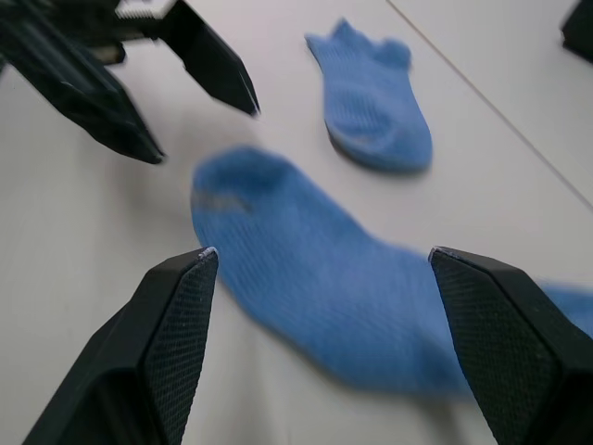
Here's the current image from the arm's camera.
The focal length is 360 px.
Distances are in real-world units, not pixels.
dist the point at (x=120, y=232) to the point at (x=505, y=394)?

I get 17.2 cm.

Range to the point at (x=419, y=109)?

Somewhere near 27.5 cm.

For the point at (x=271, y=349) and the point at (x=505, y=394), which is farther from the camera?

I think the point at (x=271, y=349).

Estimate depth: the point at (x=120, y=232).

Depth: 18.1 cm.

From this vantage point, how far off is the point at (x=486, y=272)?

Roughly 7.6 cm from the viewpoint.

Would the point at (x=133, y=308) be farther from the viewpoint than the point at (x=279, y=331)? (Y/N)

N.

